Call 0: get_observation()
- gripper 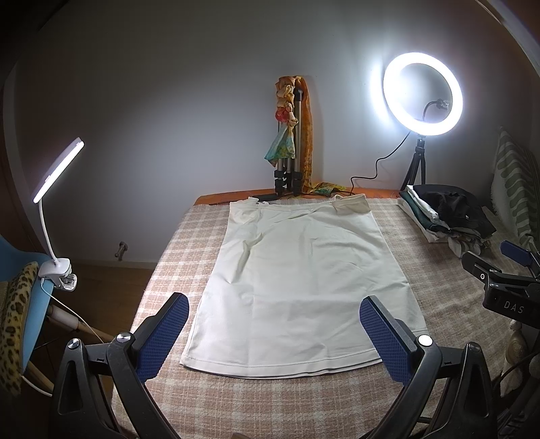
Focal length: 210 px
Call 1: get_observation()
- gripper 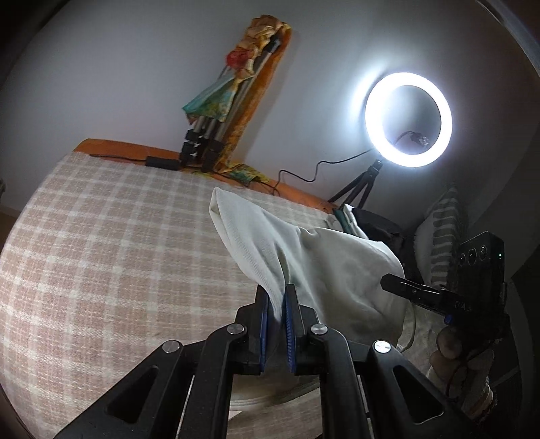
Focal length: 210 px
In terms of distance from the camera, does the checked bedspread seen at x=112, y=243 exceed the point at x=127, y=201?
No.

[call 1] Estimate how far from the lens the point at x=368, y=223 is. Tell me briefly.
Estimated at 41.8 centimeters.

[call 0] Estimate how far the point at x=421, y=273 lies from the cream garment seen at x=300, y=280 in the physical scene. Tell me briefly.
Roughly 24.4 centimeters.

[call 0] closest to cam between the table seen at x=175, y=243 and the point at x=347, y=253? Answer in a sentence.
The point at x=347, y=253 is closer.

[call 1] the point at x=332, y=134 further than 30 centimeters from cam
Yes.

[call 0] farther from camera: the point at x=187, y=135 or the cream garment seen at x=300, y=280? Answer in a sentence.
That would be the point at x=187, y=135.

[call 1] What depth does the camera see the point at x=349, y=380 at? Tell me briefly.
Estimated at 5.2 centimeters.

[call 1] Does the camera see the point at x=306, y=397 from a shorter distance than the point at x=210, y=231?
Yes.

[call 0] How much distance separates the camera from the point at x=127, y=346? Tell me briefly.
Somewhere near 5.6 centimeters.

